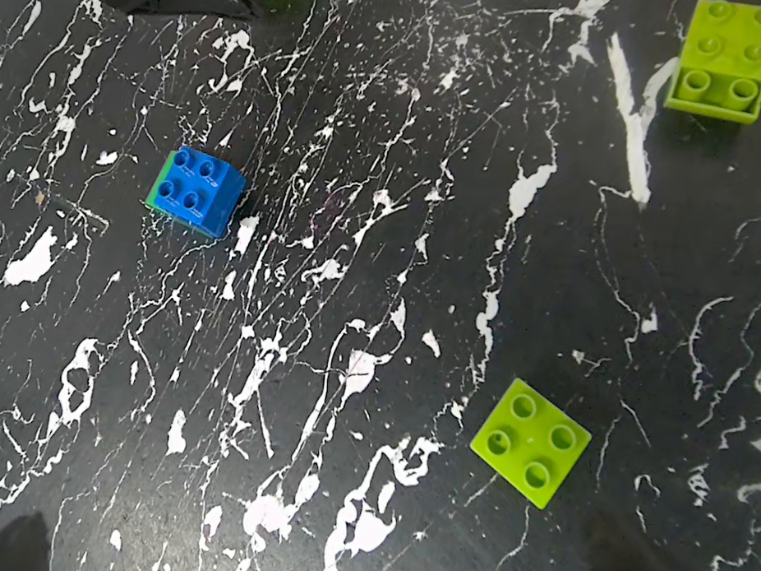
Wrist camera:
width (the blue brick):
1.8 inches
